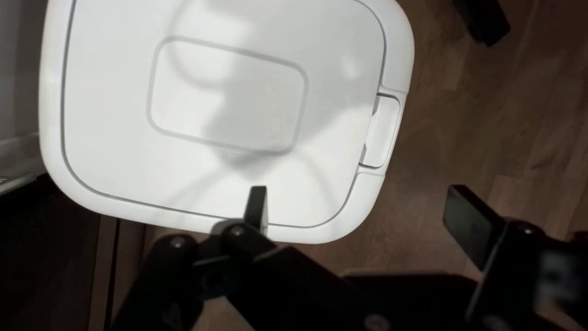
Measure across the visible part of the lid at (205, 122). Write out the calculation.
Physical span ≈ 39.0 cm
Endpoints: (39, 122), (400, 122)
Span in pixels = 400 - 39 = 361 px
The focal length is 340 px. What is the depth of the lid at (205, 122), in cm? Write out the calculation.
Distance = focal length × physical span / span in pixels = 340 × 39.0 / 361 = 36.7 cm
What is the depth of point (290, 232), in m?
0.401
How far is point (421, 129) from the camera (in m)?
1.030
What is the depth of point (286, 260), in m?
0.092
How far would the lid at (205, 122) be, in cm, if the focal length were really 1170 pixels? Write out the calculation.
Distance = focal length × physical span / span in pixels = 1170 × 39.0 / 361 = 126.4 cm
